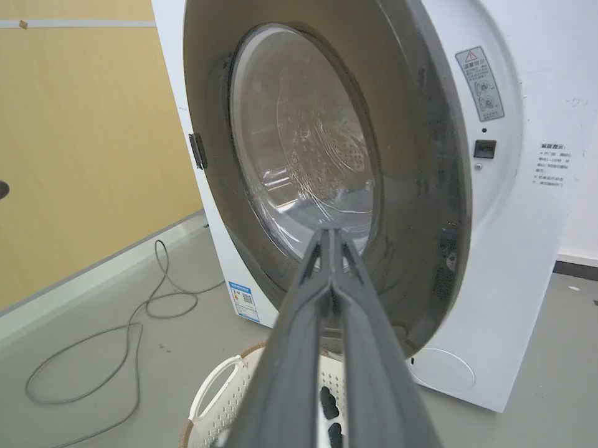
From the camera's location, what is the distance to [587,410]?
487mm

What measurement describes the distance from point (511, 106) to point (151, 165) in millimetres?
1115

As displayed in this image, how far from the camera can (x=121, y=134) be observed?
1030 millimetres

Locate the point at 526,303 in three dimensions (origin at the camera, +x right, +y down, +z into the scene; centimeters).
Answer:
(30.6, 10.8, 38.2)

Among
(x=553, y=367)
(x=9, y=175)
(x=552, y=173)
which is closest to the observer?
(x=552, y=173)

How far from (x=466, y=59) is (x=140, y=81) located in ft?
3.47

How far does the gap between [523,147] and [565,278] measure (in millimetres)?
724

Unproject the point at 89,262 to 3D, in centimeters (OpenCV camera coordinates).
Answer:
(-67.6, 12.4, 103.4)

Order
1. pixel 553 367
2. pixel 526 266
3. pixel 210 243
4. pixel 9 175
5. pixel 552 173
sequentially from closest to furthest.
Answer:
pixel 552 173 < pixel 526 266 < pixel 553 367 < pixel 9 175 < pixel 210 243

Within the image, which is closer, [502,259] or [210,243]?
[502,259]

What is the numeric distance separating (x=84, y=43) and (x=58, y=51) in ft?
0.26

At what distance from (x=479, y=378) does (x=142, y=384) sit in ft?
2.27

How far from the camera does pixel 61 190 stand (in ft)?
3.08

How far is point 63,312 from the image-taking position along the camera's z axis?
3.181ft

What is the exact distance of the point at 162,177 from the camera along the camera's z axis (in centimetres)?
116.8

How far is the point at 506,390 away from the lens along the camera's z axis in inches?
18.27

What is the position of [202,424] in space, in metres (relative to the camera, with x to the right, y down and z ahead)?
(-0.145, 0.300, 0.465)

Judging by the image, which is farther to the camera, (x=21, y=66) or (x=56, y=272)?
(x=56, y=272)

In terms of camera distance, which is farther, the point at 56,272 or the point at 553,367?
the point at 56,272

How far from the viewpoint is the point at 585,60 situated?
24.9 centimetres

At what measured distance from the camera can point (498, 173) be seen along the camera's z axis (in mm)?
346

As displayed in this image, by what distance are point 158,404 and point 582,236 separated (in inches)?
42.80

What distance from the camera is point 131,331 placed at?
857 mm
